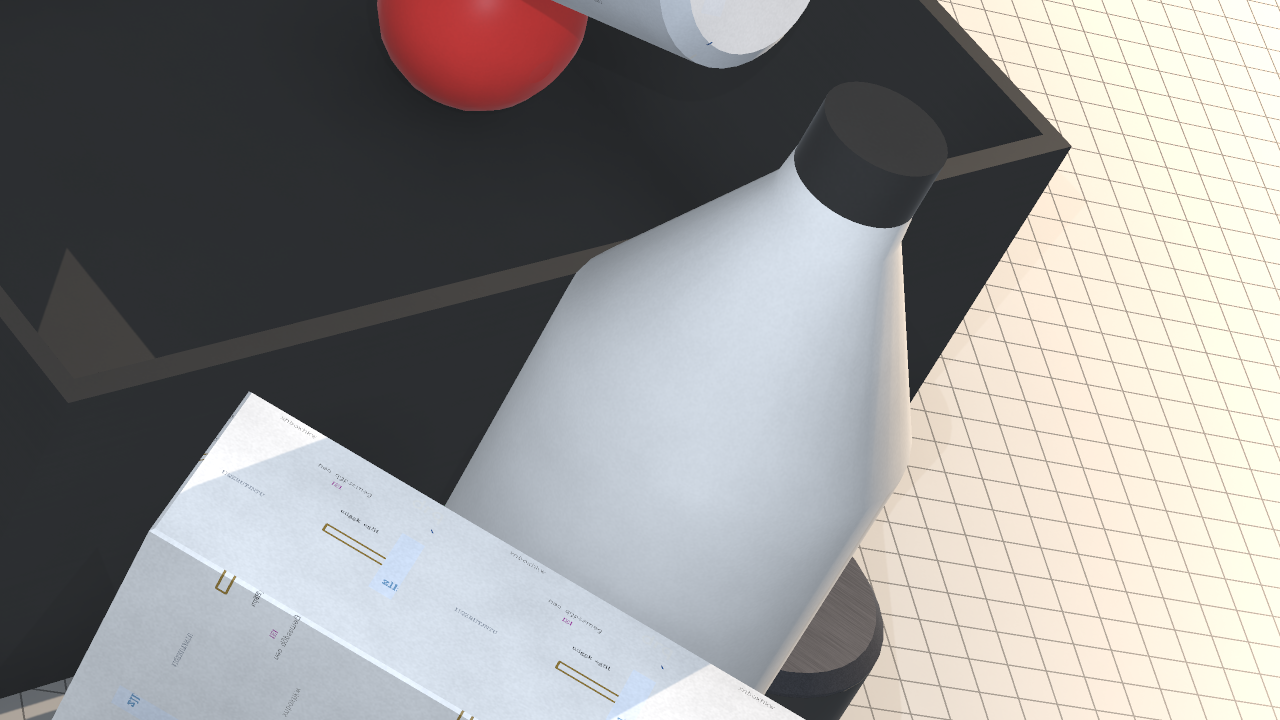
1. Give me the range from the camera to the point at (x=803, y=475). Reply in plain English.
117.2 cm or so.
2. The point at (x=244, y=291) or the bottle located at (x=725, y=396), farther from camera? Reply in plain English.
The point at (x=244, y=291) is more distant.
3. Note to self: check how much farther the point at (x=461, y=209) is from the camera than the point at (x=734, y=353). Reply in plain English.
By about 42.9 cm.
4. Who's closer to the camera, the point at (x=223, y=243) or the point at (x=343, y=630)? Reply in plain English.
The point at (x=343, y=630) is in front.
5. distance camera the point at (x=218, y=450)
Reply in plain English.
The depth is 116.6 cm.
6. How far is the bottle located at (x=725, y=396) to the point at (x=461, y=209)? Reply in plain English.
It comes to 43.8 cm.
